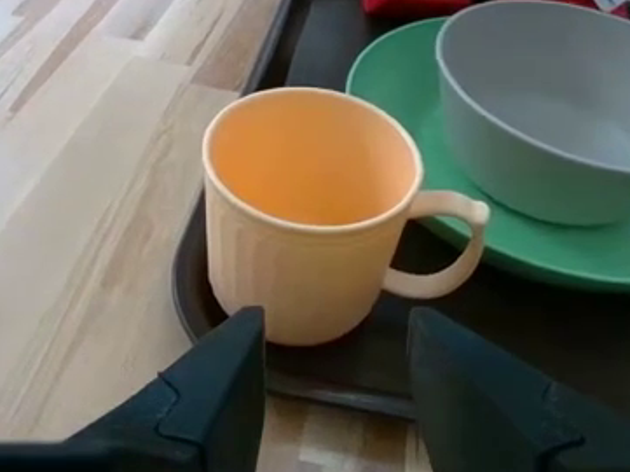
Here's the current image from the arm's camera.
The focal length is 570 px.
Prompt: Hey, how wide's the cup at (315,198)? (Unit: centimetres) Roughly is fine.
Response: 11 cm

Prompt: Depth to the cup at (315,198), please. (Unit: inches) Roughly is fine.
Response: 11 in

